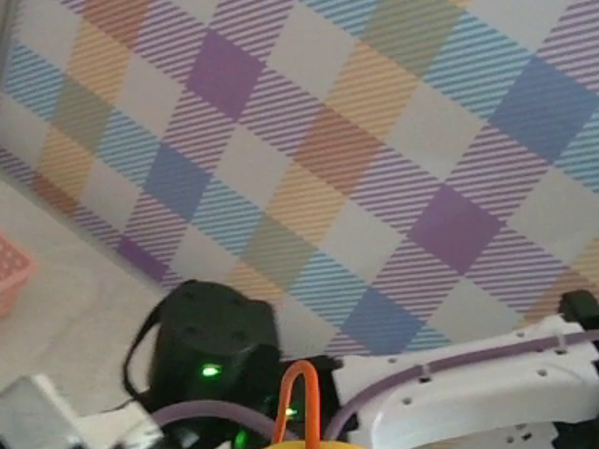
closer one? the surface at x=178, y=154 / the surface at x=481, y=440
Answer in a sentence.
The surface at x=481, y=440 is in front.
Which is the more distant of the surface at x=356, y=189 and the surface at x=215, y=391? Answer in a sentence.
The surface at x=356, y=189 is the farther one.
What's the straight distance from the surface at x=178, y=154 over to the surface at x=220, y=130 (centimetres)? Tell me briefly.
About 7.8 cm apart.
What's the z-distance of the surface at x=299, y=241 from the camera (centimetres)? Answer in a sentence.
It's 86.0 cm away.
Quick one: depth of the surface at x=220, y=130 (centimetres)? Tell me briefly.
84.7 cm, roughly.
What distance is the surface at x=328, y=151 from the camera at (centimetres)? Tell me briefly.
Estimated at 79.9 cm.
